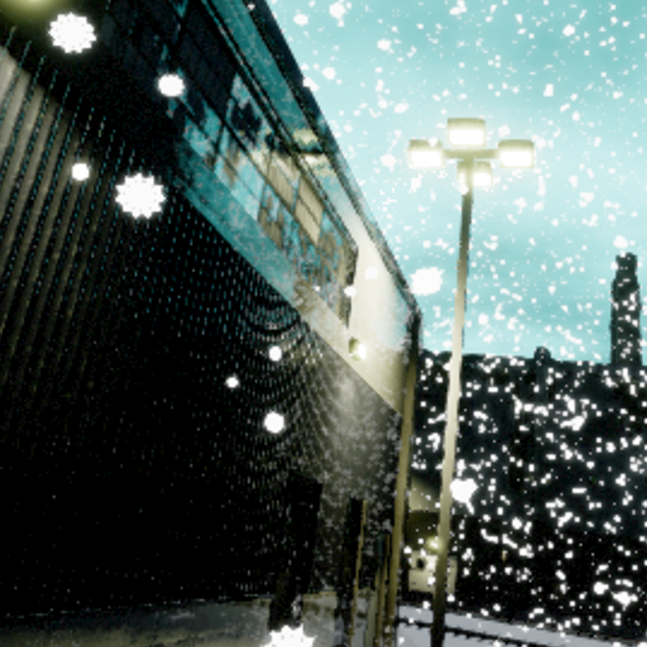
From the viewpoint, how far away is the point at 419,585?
5427 centimetres

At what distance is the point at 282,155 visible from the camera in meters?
10.0

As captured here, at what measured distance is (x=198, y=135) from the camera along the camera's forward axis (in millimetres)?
7663

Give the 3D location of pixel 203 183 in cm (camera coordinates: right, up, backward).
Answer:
(-120, 144, -755)

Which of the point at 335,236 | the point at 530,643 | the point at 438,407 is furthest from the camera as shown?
the point at 438,407

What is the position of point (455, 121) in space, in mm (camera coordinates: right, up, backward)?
(2455, 3838, -13844)

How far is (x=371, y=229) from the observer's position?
1422cm

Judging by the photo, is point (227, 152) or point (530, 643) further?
point (530, 643)

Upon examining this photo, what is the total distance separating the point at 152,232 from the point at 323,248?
5659mm

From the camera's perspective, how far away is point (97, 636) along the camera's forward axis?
259 inches

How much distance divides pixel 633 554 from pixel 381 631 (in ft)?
128

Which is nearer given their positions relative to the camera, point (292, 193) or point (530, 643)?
point (292, 193)

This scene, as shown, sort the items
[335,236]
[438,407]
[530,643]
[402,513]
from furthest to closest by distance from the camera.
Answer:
[438,407], [530,643], [402,513], [335,236]

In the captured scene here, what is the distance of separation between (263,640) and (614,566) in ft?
153

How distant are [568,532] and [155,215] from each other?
50.9 metres

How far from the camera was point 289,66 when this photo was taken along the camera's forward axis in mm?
9252

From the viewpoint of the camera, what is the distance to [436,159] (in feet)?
49.8

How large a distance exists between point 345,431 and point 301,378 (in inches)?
110

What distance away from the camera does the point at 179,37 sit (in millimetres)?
7070

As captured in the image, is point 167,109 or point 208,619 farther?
point 208,619

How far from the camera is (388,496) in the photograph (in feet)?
57.5

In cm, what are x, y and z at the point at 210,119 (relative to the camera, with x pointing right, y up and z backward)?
(-120, 220, -788)

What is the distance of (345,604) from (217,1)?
11210 millimetres
